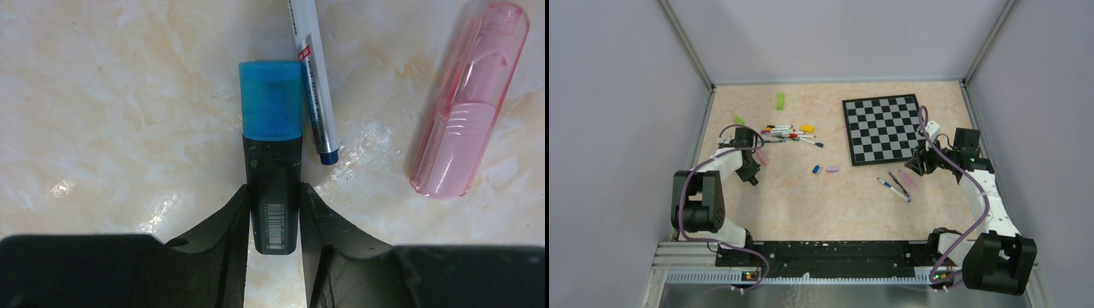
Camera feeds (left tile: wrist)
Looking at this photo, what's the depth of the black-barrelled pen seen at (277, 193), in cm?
13.7 cm
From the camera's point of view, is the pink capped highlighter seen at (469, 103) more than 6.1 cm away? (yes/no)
yes
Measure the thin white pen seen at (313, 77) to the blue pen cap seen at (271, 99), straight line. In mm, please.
20 mm
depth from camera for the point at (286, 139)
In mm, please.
123 mm
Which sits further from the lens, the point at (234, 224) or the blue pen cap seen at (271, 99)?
the blue pen cap seen at (271, 99)
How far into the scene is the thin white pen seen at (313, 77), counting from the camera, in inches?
4.6 in
